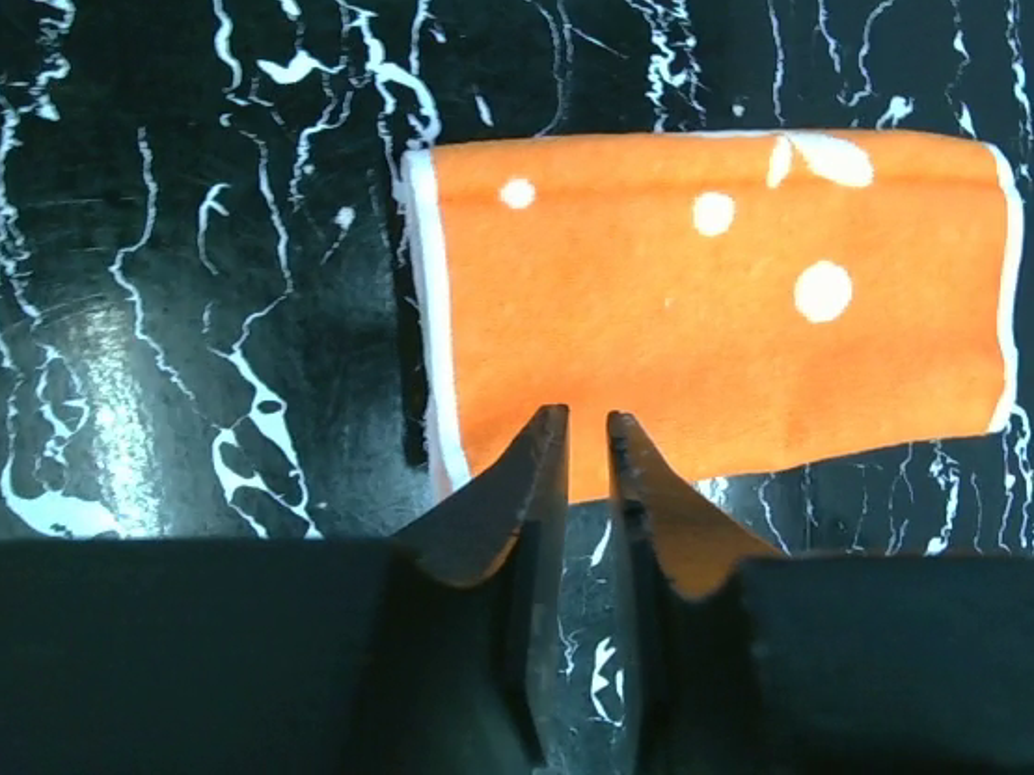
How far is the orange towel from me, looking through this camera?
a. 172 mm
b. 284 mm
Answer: b
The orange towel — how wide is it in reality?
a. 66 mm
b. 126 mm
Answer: b
